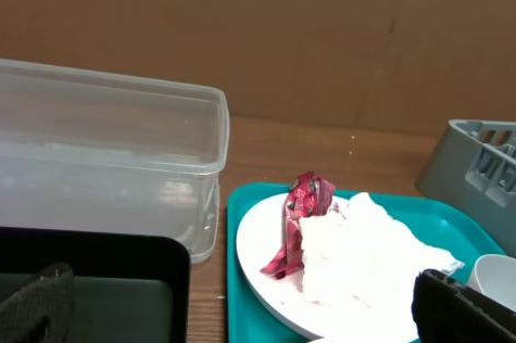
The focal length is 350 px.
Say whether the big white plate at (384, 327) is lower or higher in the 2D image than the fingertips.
Lower
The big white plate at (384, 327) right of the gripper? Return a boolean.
True
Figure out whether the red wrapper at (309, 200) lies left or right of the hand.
Right
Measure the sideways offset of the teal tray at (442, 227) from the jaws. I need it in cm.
Right: 23.7 cm
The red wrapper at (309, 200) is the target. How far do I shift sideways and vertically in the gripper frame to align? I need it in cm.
Right: 6.5 cm, down: 12.8 cm
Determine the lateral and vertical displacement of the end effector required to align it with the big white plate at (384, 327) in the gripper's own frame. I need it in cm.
Right: 11.1 cm, down: 17.4 cm
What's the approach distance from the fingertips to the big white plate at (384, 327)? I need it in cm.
12.3 cm
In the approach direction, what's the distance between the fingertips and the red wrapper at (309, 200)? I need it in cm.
23.9 cm
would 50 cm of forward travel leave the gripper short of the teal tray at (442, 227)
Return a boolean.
False
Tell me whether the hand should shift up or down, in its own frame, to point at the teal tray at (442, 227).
Down
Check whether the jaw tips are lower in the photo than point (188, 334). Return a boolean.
False
